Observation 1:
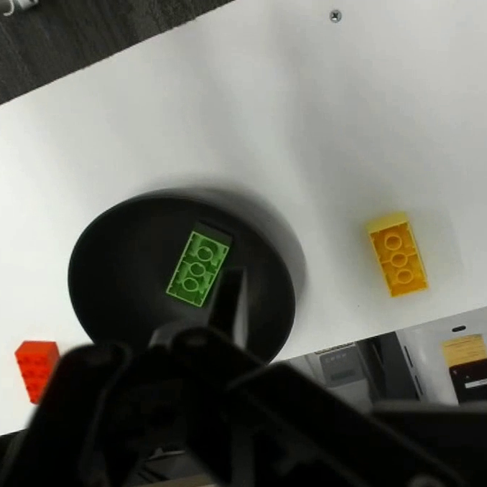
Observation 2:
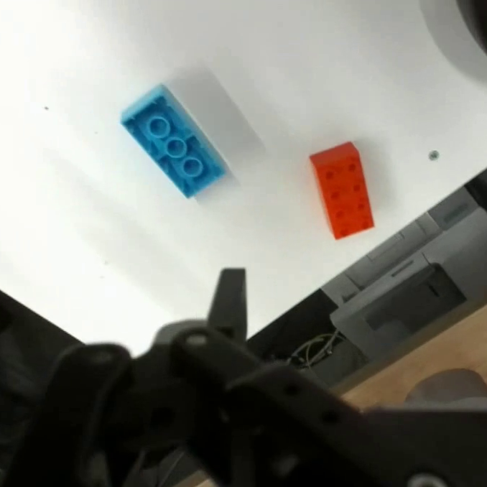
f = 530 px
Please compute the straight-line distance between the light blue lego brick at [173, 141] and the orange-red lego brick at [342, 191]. 11.8 cm.
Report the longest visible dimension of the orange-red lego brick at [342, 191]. 6.4 cm.
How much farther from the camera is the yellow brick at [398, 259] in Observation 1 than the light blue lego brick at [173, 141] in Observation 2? 9.0 cm.
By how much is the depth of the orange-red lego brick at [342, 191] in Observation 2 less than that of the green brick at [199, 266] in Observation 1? 6.8 cm.
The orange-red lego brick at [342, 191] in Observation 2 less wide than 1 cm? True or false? False.
